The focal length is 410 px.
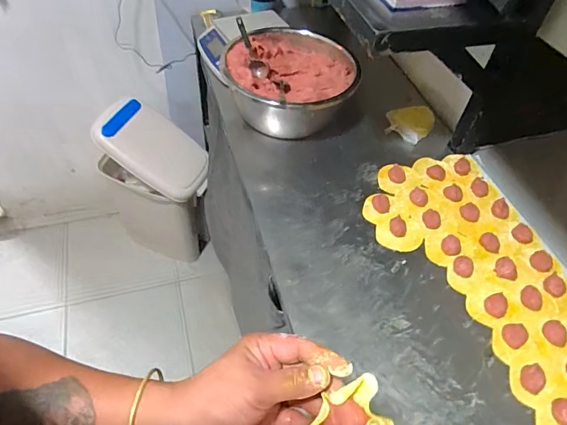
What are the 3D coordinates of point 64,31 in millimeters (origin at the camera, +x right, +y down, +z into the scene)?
(-623, -515, 1172)

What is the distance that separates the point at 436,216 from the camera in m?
0.760

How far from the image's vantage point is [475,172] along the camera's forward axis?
85.7 centimetres

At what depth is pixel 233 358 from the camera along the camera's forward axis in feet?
1.125

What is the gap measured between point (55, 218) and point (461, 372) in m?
1.563

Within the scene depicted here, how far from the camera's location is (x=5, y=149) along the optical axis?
4.737 feet

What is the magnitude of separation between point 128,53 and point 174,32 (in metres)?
0.146

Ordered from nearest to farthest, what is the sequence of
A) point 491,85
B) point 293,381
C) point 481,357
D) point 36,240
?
point 293,381, point 481,357, point 491,85, point 36,240

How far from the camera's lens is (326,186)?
796mm

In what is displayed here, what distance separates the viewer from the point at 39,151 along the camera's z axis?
145.8cm

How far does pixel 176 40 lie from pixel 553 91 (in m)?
0.949

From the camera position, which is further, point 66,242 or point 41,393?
point 66,242

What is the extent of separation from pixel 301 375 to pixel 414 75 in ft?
3.066

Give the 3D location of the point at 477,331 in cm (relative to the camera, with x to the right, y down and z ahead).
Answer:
(29.6, 18.3, 63.1)

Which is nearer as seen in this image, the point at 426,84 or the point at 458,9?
the point at 458,9

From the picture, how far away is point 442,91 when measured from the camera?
1.060 m

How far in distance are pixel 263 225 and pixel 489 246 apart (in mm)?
401

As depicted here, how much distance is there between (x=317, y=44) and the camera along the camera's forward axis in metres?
0.930

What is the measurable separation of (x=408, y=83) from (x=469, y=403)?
31.03 inches

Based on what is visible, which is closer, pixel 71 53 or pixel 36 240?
pixel 71 53

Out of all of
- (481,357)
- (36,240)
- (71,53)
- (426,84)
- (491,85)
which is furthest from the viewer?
(36,240)

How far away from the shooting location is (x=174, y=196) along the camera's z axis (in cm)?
126.4

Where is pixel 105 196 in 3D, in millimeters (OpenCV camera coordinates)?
(-689, -61, 1599)
